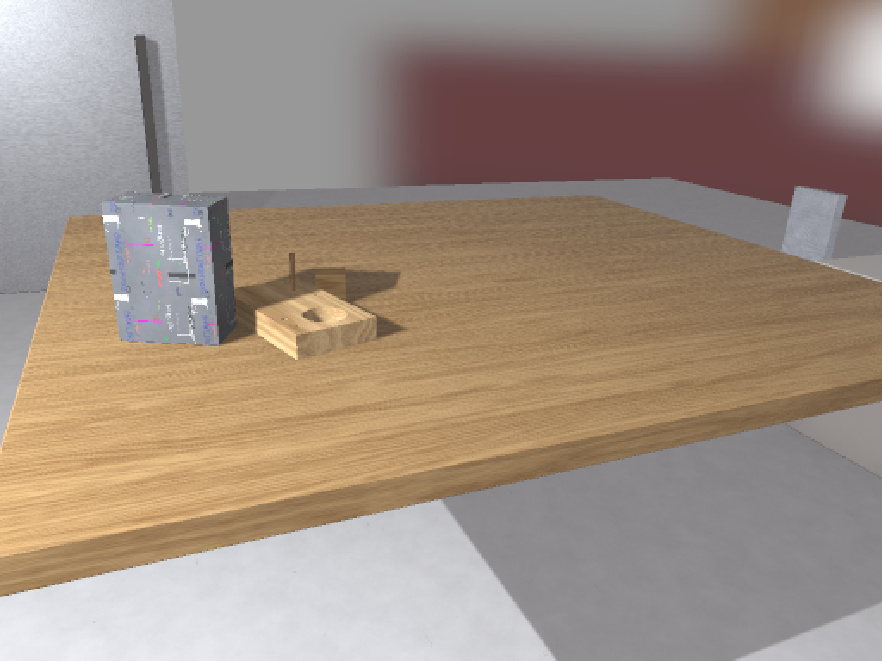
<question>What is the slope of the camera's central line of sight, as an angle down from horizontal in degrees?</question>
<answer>21</answer>
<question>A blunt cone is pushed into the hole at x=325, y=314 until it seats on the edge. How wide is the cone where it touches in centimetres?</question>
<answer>4.5</answer>
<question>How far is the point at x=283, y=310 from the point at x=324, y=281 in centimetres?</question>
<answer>10.2</answer>
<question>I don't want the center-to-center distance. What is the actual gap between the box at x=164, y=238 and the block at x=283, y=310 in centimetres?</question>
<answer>0.8</answer>
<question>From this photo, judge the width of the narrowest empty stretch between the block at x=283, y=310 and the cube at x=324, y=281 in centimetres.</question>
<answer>0.7</answer>
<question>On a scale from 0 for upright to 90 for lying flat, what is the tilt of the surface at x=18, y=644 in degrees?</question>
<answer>90</answer>
